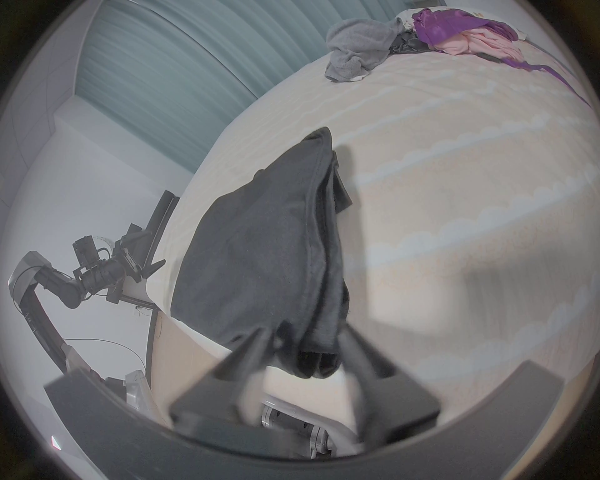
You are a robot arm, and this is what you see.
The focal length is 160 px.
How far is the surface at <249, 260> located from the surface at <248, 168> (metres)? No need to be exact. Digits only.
0.22
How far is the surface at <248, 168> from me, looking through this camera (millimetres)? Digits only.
312
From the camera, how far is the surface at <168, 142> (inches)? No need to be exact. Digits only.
63
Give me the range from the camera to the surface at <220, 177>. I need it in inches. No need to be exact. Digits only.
17
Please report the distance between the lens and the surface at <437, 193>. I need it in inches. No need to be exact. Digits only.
4
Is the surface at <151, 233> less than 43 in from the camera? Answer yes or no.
no
